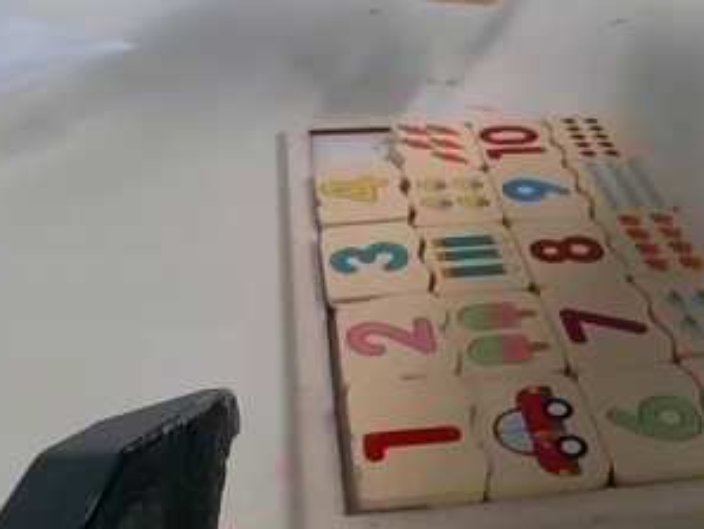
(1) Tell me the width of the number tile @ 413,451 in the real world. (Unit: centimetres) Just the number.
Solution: 2.6
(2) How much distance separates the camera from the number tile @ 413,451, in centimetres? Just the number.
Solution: 20.2
